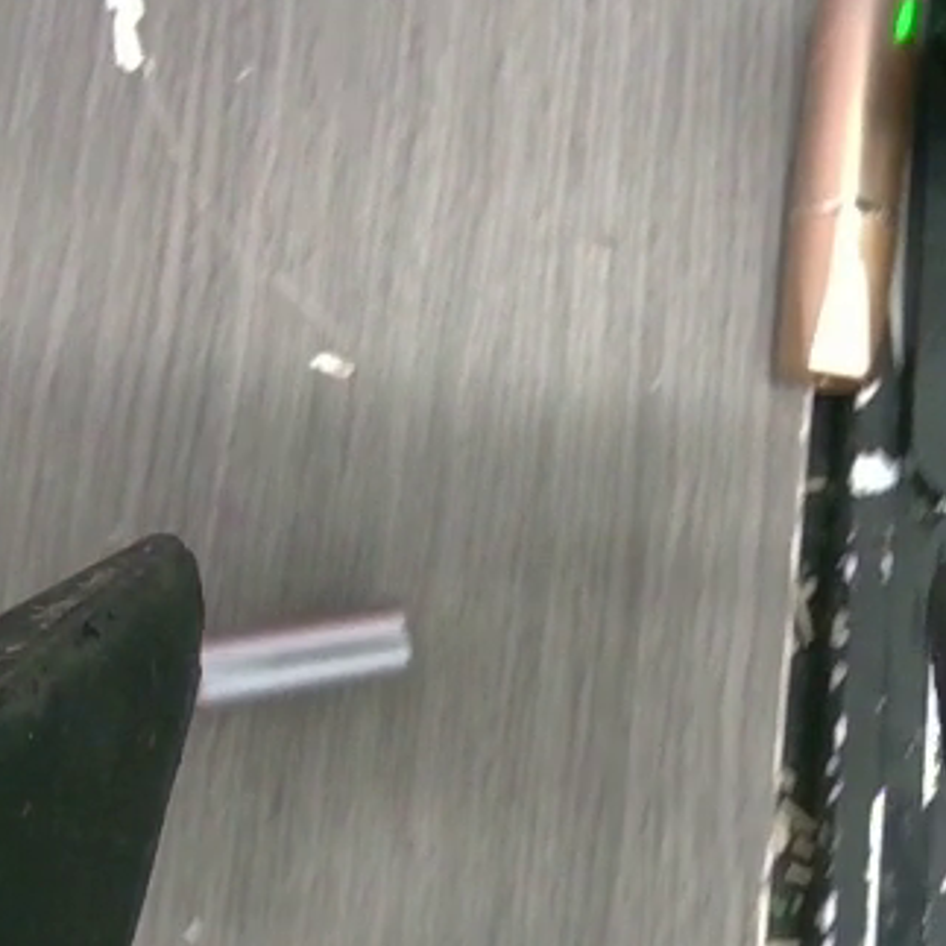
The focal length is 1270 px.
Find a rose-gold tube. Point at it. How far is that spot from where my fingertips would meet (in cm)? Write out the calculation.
Where the fingertips would meet: pixel (555, 579), depth ≈ 14.9 cm
Rose-gold tube: pixel (856, 89), depth ≈ 24.6 cm
Ahead = object depth - fingertip depth = 24.6 - 14.9 = 9.7 cm
Right of the fingertips ≈ 5.7 cm
Down from the fingertips ≈ -8.4 cm
Straight-line distance = √(ahead² + right² + down²) = √(9.7² + 5.7² + (-8.4)²) = 14.0 cm
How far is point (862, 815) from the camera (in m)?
0.24
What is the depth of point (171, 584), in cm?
13.7
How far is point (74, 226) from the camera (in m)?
0.26
